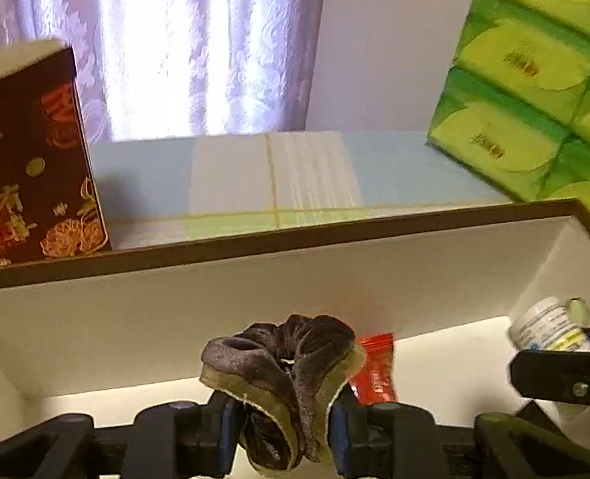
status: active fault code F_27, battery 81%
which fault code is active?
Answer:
The active fault code is F_27.
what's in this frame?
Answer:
A gripper holds a scrunchie over a white bin with a brown rim, with a red wrapped item and a small white bottle inside and boxes on a checked cloth behind.
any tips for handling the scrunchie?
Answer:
Pinch gently, the fabric is soft and squishes.
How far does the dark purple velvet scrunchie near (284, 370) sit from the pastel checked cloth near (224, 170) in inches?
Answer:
~12.5 inches
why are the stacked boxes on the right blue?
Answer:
They aren't blue, the stacked boxes on the right are green.
